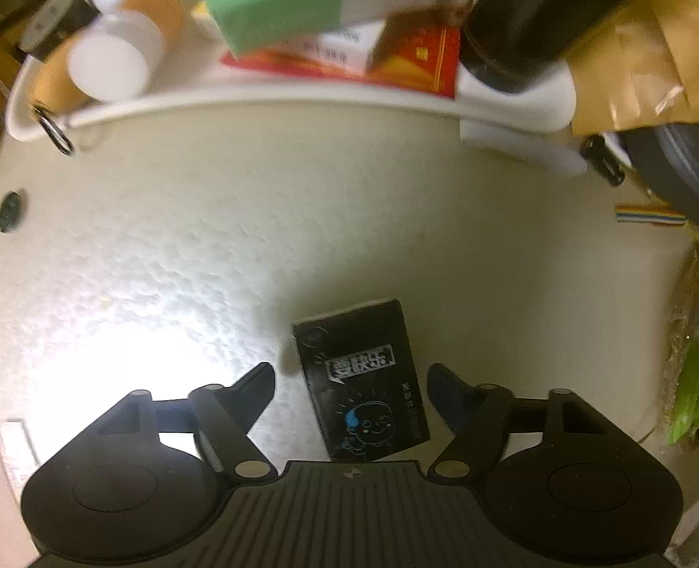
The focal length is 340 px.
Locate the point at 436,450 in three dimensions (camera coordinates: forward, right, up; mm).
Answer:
(172, 50, -95)

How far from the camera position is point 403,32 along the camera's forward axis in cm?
16.0

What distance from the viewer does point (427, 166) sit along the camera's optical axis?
0.171 meters

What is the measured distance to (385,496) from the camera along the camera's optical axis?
51mm

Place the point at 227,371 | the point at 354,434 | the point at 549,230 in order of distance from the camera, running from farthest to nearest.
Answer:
the point at 549,230, the point at 227,371, the point at 354,434

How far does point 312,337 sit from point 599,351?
0.197m

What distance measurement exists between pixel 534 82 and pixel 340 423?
22.4 cm

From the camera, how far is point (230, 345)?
16.0 centimetres

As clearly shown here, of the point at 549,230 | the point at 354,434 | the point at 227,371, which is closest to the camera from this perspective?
the point at 354,434

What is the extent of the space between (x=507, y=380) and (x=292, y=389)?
0.402 feet

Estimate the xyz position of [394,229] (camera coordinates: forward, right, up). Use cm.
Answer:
(16.9, 2.3, 2.8)

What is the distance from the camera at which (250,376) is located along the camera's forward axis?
120 millimetres

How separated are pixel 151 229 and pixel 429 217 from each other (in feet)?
0.483

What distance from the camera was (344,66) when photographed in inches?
6.35

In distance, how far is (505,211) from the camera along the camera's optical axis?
0.581ft

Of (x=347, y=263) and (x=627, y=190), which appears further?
(x=627, y=190)

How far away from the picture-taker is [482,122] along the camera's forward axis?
17.5 cm

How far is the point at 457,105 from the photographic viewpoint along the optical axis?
17.2 cm

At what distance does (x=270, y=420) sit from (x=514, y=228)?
17.2cm

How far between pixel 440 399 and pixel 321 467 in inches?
2.96

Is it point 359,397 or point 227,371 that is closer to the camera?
point 359,397

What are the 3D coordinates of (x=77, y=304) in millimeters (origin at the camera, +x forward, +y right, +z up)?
(149, -158, -11)
